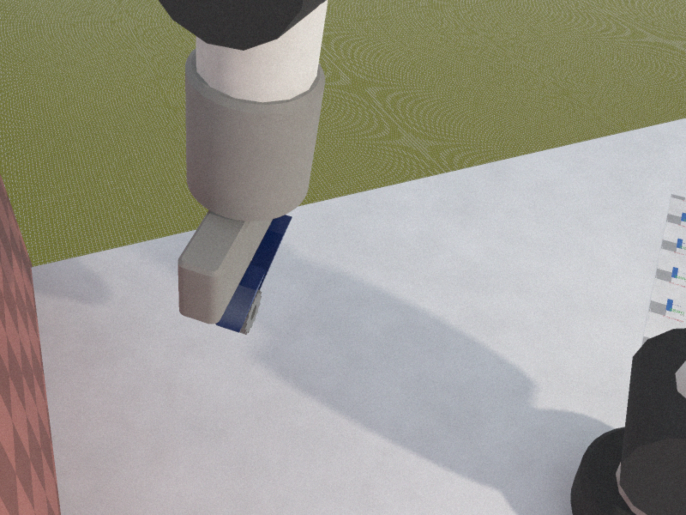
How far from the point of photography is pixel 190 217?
2.121 meters

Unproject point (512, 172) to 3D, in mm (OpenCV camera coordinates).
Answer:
(193, -96, 789)

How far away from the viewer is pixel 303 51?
12.63 inches

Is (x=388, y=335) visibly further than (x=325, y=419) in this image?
Yes

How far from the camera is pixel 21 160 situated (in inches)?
93.06

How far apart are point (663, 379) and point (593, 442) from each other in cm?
9.6

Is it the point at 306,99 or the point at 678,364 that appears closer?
the point at 306,99

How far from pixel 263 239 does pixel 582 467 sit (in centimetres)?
25.5

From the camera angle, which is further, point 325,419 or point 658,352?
point 325,419

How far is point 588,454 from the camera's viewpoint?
0.456 meters

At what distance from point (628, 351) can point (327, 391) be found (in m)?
0.252

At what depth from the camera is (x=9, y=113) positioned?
2626 millimetres

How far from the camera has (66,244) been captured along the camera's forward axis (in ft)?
6.599

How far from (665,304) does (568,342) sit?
11.0 cm

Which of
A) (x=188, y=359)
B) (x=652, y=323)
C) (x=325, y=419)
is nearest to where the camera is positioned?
(x=325, y=419)

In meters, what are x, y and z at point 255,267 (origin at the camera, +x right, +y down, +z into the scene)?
(-0.054, 0.006, 0.430)

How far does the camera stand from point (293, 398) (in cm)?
53.2

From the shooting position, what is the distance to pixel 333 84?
112.59 inches

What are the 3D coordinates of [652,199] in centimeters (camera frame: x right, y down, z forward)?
(33.6, -6.3, 75.1)

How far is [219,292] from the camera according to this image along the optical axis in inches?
14.50

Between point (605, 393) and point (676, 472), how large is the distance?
17.8 centimetres

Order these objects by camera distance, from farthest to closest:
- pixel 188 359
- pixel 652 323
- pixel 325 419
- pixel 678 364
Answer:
pixel 652 323 > pixel 188 359 > pixel 325 419 > pixel 678 364

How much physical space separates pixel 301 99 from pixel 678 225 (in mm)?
527
